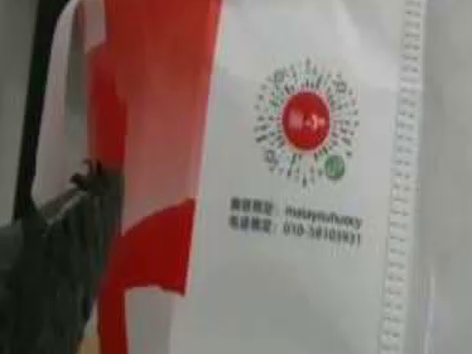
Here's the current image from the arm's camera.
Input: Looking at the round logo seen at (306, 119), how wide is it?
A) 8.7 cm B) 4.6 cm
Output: B
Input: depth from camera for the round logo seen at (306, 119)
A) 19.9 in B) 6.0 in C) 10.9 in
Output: C
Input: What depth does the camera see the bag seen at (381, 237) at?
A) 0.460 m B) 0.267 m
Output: B
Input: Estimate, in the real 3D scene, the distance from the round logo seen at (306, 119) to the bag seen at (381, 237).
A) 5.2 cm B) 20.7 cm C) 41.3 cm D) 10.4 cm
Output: A
